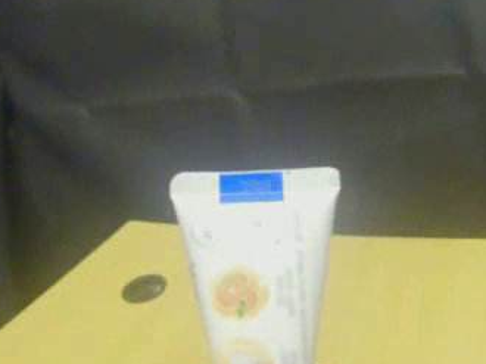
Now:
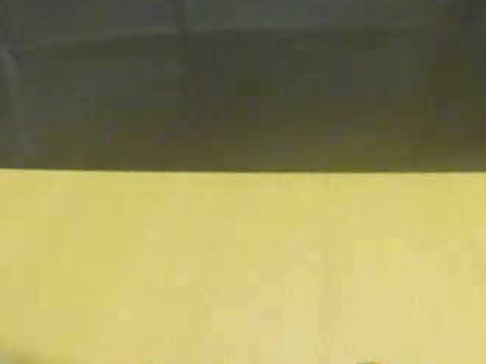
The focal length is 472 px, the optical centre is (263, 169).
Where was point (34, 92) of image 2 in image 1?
[279, 140]
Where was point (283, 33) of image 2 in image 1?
out of view
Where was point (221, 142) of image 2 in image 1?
out of view
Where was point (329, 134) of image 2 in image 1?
out of view
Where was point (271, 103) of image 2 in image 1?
out of view
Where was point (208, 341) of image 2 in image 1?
out of view
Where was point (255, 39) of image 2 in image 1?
out of view
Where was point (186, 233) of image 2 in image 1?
out of view
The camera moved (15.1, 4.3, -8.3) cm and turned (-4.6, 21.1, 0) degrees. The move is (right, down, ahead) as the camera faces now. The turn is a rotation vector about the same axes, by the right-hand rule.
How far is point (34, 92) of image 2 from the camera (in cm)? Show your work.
Match in image 1: (279, 140)
Lens distortion: too large to triangulate
Depth by eye ~ 66.1 cm
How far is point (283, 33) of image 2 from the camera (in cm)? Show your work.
Match in image 1: out of view, so can't triangulate
Depth by eye ~ 56.2 cm
